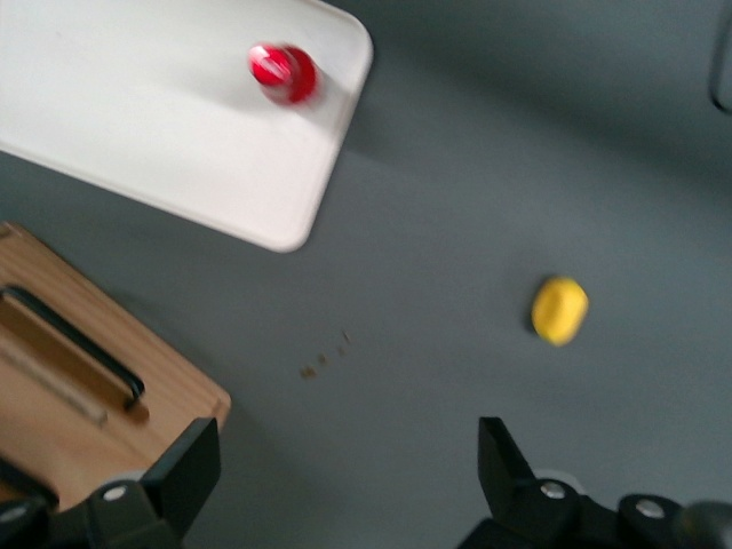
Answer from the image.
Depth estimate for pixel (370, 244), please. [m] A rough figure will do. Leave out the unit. 0.54
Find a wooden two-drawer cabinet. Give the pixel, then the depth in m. (68, 389), 0.40 m
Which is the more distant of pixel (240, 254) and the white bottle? Not in the image
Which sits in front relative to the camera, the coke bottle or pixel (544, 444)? coke bottle
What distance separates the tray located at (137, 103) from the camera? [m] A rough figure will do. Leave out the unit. 0.48
